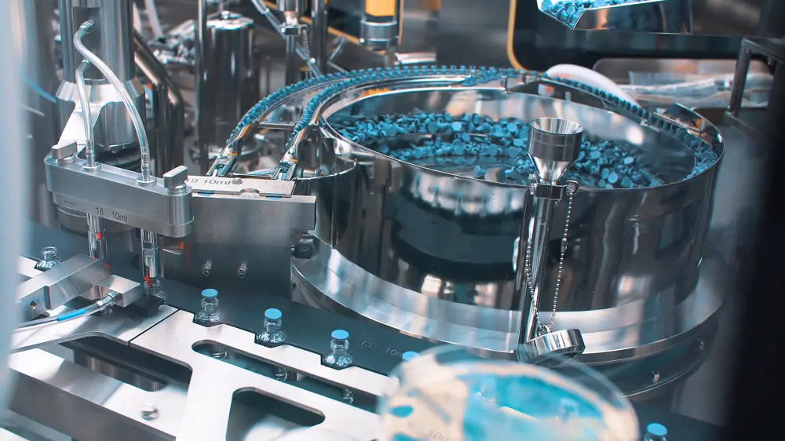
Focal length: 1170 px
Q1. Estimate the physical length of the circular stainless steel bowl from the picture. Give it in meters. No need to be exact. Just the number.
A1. 0.4

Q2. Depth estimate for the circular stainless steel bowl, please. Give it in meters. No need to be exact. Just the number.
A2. 1.2

